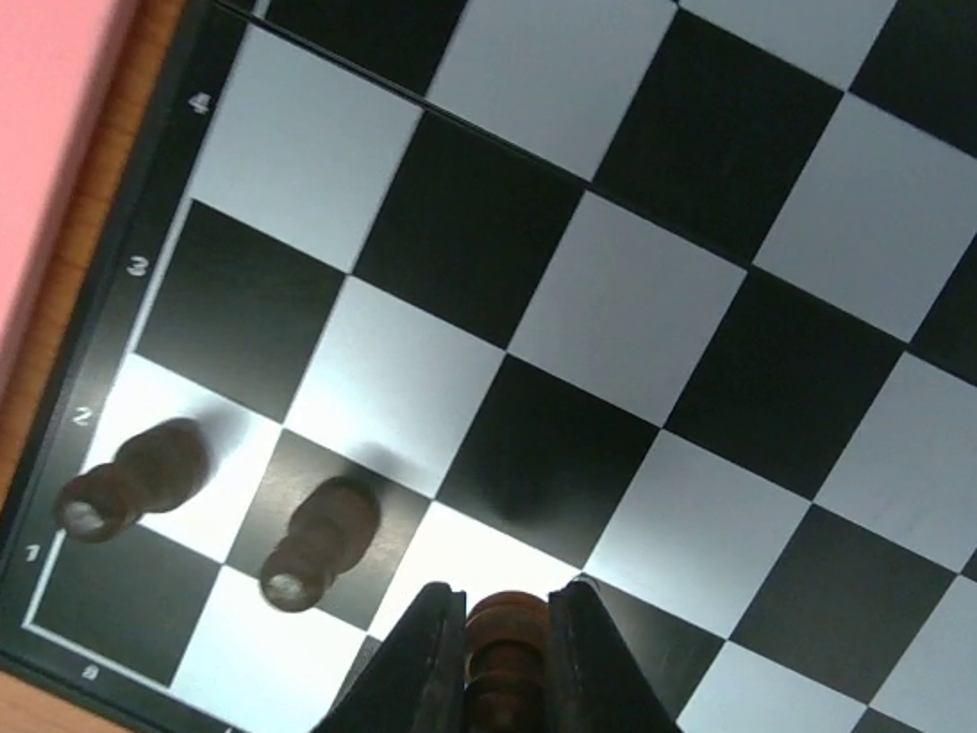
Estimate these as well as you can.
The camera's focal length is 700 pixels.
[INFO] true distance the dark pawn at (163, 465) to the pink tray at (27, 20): 9.0cm
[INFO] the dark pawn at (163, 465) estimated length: 2.9cm
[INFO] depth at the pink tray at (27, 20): 13.3cm
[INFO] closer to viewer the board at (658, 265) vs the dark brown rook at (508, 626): the dark brown rook
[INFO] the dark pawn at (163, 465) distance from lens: 12.4cm
